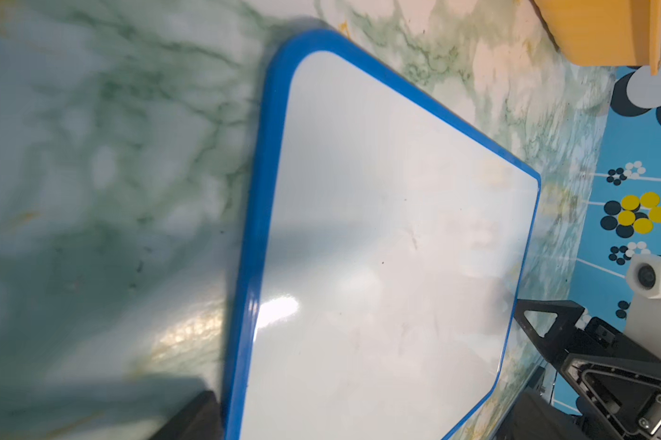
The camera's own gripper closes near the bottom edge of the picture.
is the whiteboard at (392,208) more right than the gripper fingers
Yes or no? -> Yes.
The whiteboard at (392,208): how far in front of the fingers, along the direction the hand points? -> 74 mm.
